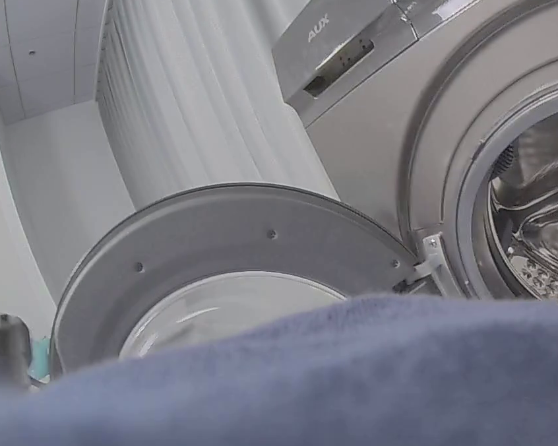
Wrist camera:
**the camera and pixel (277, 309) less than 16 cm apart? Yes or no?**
no

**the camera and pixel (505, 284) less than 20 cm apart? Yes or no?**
no

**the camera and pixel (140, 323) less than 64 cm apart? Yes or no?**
yes

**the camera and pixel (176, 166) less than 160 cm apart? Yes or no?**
no

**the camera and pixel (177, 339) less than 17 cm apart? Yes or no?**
no

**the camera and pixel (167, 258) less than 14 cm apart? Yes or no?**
no

